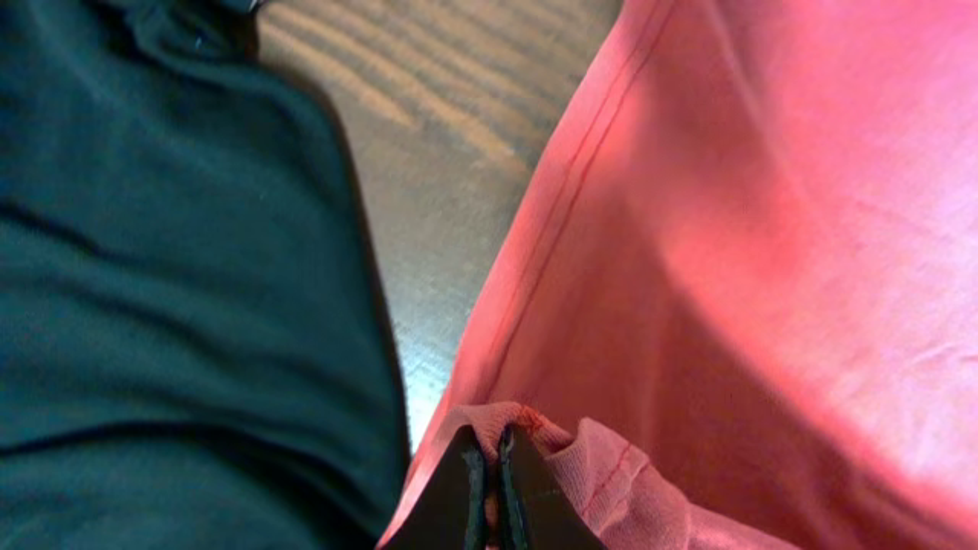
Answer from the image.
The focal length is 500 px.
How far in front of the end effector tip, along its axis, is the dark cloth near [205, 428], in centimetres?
8 cm

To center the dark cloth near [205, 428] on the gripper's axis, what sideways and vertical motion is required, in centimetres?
left 11 cm, then down 7 cm

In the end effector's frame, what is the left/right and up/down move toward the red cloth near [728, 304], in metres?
right 0.09 m, then down 0.02 m

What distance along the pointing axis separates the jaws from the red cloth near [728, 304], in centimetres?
9 cm

